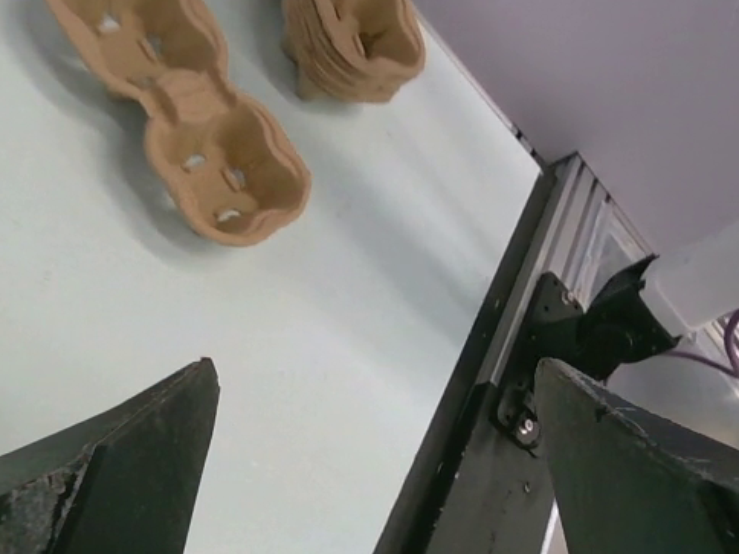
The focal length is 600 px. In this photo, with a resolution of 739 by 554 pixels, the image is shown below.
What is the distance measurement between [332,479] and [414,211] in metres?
0.26

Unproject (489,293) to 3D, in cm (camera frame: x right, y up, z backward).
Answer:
(12.0, -1.7, -59.4)

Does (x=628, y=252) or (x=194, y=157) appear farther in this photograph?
(x=628, y=252)

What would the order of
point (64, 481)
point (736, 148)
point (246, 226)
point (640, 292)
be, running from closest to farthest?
point (64, 481) < point (246, 226) < point (640, 292) < point (736, 148)

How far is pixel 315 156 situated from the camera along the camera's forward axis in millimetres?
505

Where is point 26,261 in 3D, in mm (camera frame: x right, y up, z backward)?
(-197, 9, -345)

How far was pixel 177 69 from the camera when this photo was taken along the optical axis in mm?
437

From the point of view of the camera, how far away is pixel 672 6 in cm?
61.0

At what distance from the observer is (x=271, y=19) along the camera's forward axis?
1.714 feet

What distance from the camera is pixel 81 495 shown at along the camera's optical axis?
0.08 metres

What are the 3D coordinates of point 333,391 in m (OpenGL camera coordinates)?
(-0.027, -0.086, -0.443)

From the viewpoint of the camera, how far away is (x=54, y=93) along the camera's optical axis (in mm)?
386

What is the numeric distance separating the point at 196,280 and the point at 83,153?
10.6 cm

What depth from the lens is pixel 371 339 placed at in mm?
480

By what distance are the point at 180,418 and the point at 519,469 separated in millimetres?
465

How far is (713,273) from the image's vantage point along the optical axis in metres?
0.43

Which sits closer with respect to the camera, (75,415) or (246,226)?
(75,415)

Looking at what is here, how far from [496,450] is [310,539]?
7.87 inches

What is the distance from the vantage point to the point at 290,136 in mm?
495

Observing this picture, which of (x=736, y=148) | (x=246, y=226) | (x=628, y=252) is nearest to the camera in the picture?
(x=246, y=226)

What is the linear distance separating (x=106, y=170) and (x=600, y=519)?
374mm

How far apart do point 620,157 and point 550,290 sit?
0.24m
